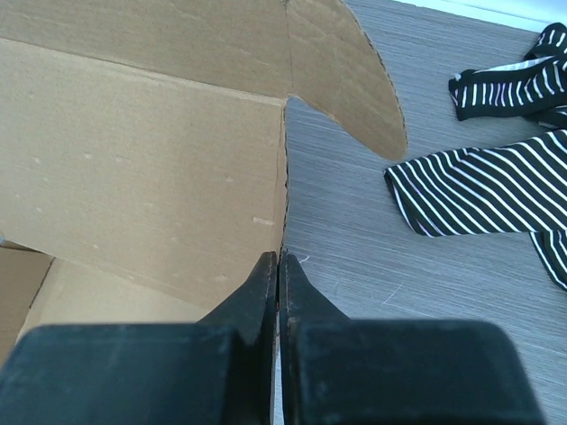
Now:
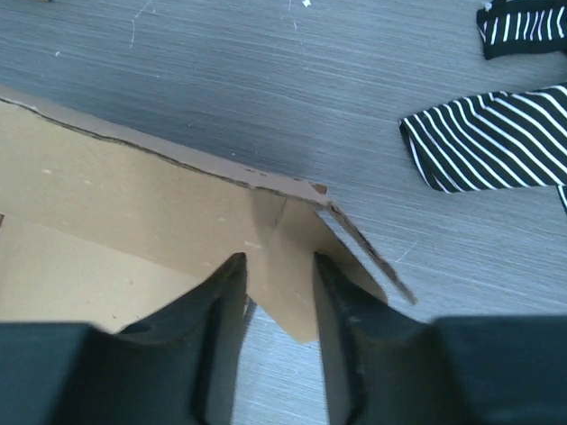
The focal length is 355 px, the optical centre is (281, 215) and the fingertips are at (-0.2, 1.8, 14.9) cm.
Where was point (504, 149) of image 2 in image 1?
[479, 196]
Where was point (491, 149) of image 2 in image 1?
[468, 196]
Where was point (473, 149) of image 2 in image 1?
[452, 196]
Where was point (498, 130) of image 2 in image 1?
[473, 179]
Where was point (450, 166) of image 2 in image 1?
[431, 211]
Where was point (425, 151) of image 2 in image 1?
[407, 198]
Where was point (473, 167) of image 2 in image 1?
[453, 213]
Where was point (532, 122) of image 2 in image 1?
[502, 173]
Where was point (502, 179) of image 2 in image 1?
[479, 224]
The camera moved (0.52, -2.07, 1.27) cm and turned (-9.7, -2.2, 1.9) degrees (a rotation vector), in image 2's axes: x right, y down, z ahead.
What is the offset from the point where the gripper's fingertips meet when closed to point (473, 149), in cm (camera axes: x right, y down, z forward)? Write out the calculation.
Same point in image 1: (452, 196)
Lens distortion: small, but the shift is too small to rely on once the turn is undone
Depth ≈ 30.8 cm
Right of the camera ≈ 16.8 cm
Down from the camera ≈ -5.9 cm
Offset = (right, down, depth) - fingertips = (16.8, -5.9, 30.8) - (-0.2, 1.8, 14.9) = (17.0, -7.7, 15.9) cm
Between the fingers? no
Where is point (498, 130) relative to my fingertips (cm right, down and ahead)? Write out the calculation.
Same point in image 1: (473, 179)
Lens distortion: small, but the shift is too small to rely on once the turn is undone
Depth ≈ 29.6 cm
Right of the camera ≈ 18.3 cm
Down from the camera ≈ -7.2 cm
Offset = (right, down, depth) - fingertips = (18.3, -7.2, 29.6) - (-0.2, 1.8, 14.9) = (18.5, -9.0, 14.7) cm
Between the fingers? no
